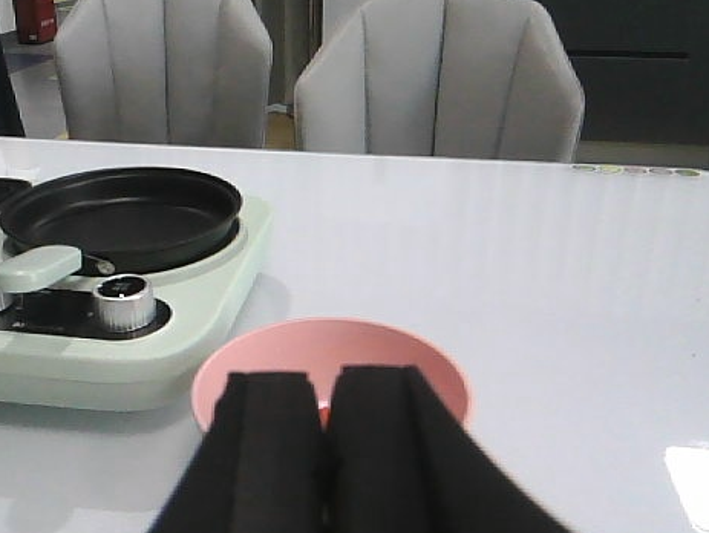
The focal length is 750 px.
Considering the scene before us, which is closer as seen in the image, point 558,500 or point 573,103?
point 558,500

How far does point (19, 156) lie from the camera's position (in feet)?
2.823

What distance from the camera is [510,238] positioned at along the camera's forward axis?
68.8 cm

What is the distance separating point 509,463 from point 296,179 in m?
0.469

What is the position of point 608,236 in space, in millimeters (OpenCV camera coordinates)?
(228, -28, 698)

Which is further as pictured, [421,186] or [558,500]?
[421,186]

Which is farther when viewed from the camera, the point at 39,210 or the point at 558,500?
the point at 39,210

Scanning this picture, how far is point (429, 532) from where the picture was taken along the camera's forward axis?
83 millimetres

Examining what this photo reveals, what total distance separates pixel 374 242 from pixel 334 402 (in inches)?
22.17

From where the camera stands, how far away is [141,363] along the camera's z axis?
0.382 m

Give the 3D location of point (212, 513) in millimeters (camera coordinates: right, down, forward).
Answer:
(-15, 26, 80)

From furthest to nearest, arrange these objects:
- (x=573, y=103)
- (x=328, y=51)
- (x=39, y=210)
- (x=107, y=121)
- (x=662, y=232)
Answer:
(x=107, y=121) → (x=328, y=51) → (x=573, y=103) → (x=662, y=232) → (x=39, y=210)

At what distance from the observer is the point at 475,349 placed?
513 millimetres

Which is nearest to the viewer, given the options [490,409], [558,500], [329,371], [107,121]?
[558,500]

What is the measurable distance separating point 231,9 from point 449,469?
5.658 feet

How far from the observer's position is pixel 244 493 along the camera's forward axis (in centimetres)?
8.4

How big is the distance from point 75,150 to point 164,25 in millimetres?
945

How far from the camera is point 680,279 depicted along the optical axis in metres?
0.624

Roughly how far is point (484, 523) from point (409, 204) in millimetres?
685

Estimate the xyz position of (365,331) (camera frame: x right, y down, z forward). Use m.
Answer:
(0.006, 0.036, 0.418)

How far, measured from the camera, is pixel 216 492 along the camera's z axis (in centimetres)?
8.4

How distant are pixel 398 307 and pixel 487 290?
76 millimetres

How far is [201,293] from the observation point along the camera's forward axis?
44.5 centimetres
